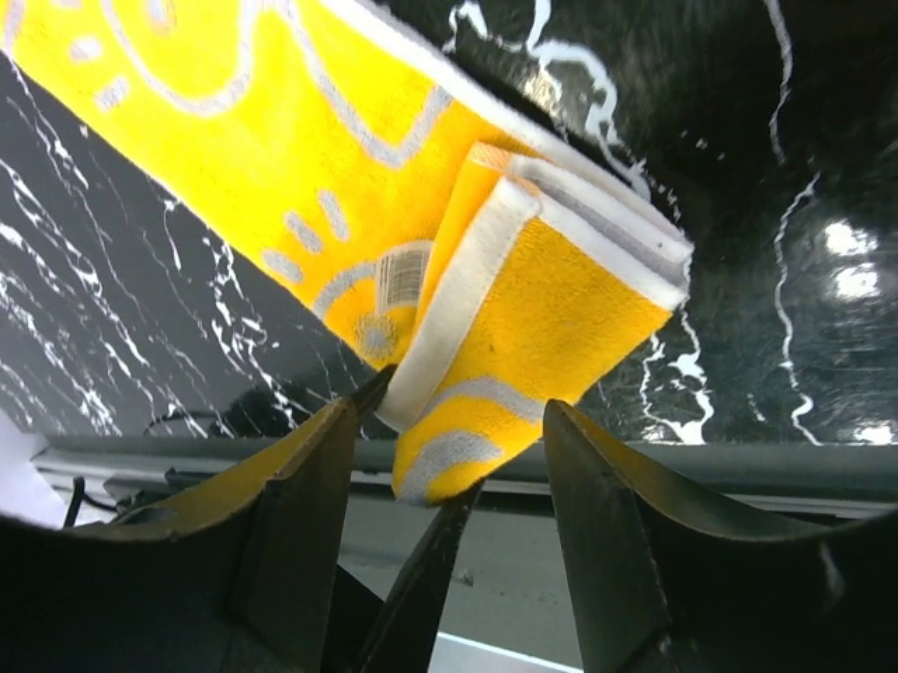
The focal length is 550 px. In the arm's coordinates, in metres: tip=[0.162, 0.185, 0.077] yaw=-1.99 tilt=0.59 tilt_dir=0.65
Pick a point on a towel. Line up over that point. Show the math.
Towel: pixel (472, 255)
Going straight down, the gripper lands at: (502, 351)
Error right in the image ~ -0.012 m
Error up in the image ~ 0.030 m
Image right, in the arm's axes = (cos(yaw), sin(yaw)) = (cos(-1.99), sin(-1.99)) = (-0.407, -0.913)
Image up, in the arm's axes = (-sin(yaw), cos(yaw)) = (0.913, -0.407)
Move = error right * image right + error up * image up = -0.012 * (-0.407, -0.913) + 0.030 * (0.913, -0.407) = (0.032, -0.001) m
Goal = tip + move = (0.162, 0.185) + (0.032, -0.001) = (0.194, 0.184) m
Length of the move = sqrt(0.032**2 + (-0.001)**2) = 0.032 m
Lined up before moving (within 0.02 m)? 0.032 >= 0.02, so no
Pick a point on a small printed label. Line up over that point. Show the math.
Small printed label: pixel (403, 265)
Going straight down, the gripper lands at: (502, 351)
Error right in the image ~ -0.053 m
Error up in the image ~ 0.008 m
Image right, in the arm's axes = (cos(yaw), sin(yaw)) = (cos(-1.99), sin(-1.99)) = (-0.407, -0.913)
Image up, in the arm's axes = (-sin(yaw), cos(yaw)) = (0.913, -0.407)
Move = error right * image right + error up * image up = -0.053 * (-0.407, -0.913) + 0.008 * (0.913, -0.407) = (0.029, 0.045) m
Goal = tip + move = (0.162, 0.185) + (0.029, 0.045) = (0.191, 0.230) m
Length of the move = sqrt(0.029**2 + 0.045**2) = 0.054 m
Lined up before moving (within 0.02 m)? 0.054 >= 0.02, so no
